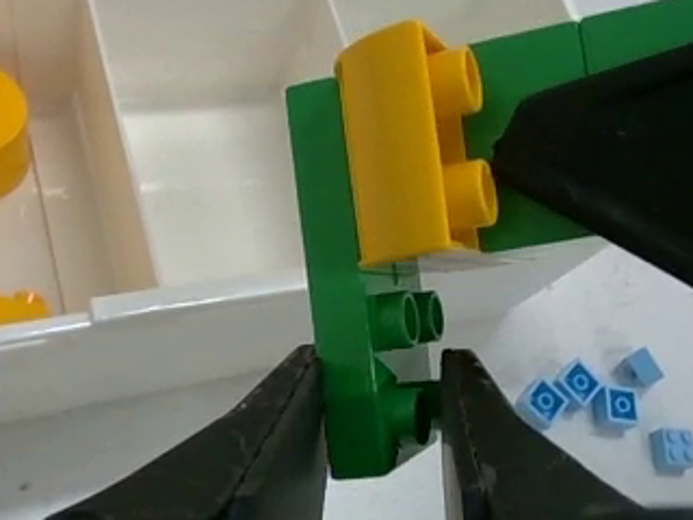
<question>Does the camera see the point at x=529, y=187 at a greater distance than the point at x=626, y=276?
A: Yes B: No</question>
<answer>B</answer>
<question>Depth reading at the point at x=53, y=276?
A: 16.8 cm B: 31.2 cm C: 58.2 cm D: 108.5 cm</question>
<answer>B</answer>
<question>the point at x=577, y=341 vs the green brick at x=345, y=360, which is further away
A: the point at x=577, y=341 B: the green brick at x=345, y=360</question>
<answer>A</answer>
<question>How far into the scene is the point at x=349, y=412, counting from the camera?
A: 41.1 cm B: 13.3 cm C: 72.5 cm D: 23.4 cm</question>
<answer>B</answer>
